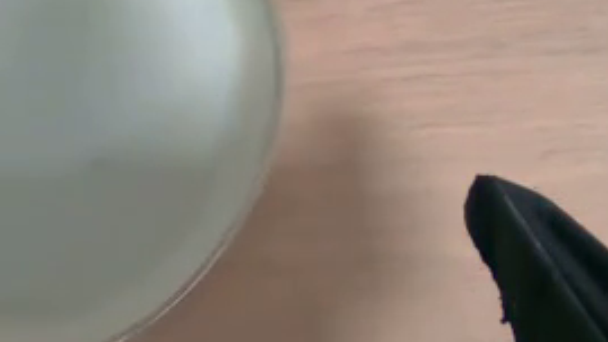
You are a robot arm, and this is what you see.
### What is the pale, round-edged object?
A plate or bowl

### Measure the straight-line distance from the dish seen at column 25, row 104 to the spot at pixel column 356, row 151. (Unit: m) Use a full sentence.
In the real scene, the dish seen at column 25, row 104 and the spot at pixel column 356, row 151 are separated by 0.093 meters, point to point.

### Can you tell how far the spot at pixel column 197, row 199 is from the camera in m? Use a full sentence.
In camera coordinates, the spot at pixel column 197, row 199 has a depth of 0.188 meters.

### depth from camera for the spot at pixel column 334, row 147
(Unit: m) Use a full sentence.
The camera sees the spot at pixel column 334, row 147 at a depth of 0.196 meters.

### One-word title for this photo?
Tabletop

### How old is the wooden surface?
Can't tell from the photo

